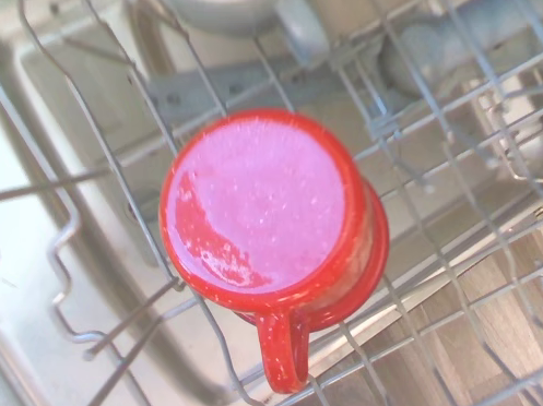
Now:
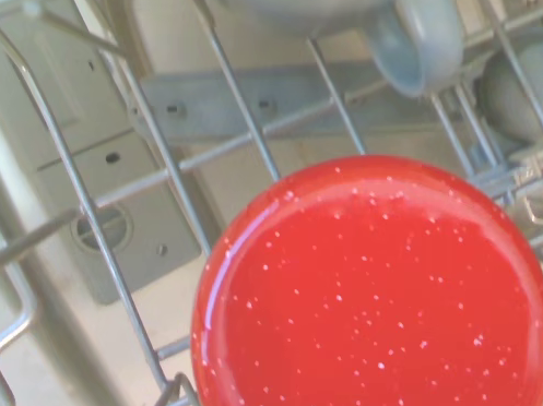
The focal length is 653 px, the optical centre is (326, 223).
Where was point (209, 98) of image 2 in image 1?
[194, 89]
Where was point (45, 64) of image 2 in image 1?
[94, 83]
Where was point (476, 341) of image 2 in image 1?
[313, 198]
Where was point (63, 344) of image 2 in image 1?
[125, 299]
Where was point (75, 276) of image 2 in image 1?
[130, 246]
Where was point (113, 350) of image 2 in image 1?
[163, 304]
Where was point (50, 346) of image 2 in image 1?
[115, 301]
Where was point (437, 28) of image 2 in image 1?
[302, 23]
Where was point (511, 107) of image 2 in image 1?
[399, 73]
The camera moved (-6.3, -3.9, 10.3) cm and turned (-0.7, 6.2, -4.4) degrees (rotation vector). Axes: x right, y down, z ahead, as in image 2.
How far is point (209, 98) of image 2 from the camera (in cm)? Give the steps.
In image 1: (194, 89)
Lens distortion: small
With the camera's turn undone = (194, 89) rotated by (0.7, -6.2, 4.4) degrees = (130, 64)
Disparity in x = 130 − 209 = -79 px
Pixels from centre = 130 − 326 = -196 px
Depth = (focal length × move right − pixels from centre × move ahead) ÷ disparity = (653 × (-6.3) − (-196) × 10.3) ÷ (-79) = (-4113.9 − (-2018.8)) ÷ (-79) = -2095.1 ÷ (-79) = 26.5 cm
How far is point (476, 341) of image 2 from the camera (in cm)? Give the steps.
In image 1: (313, 198)
Lens distortion: small
With the camera's turn undone = (313, 198) rotated by (0.7, -6.2, 4.4) degrees = (244, 186)
Disparity in x = 244 − 476 = -232 px
Pixels from centre = 244 − 326 = -82 px
Depth = (focal length × move right − pixels from centre × move ahead) ÷ disparity = (653 × (-6.3) − (-82) × 10.3) ÷ (-232) = (-4113.9 − (-844.6)) ÷ (-232) = -3269.3 ÷ (-232) = 14.1 cm
